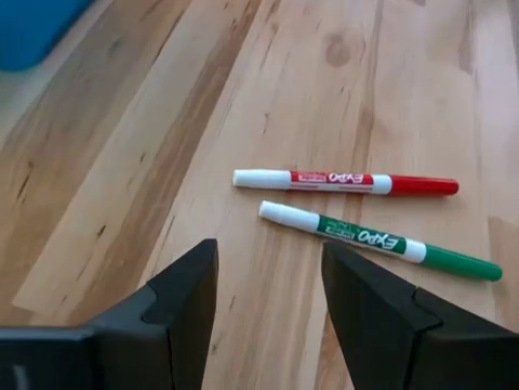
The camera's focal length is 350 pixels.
For someone being photographed and looking back at this camera, is the red marker at (345, 181) on their right or left?
a) right
b) left

b) left

If the green marker at (378, 238) were reflected across the gripper in the camera view, which side of the gripper would it end up on, left or right?
a) right
b) left

b) left

If the camera were rotated 180 degrees about its viewing axis, would the green marker at (378, 238) appear to the left of the gripper?
a) no
b) yes

b) yes

Which way should the red marker at (345, 181) be pushed to move it toward the middle of the photo, left or right?
a) left
b) right

a) left

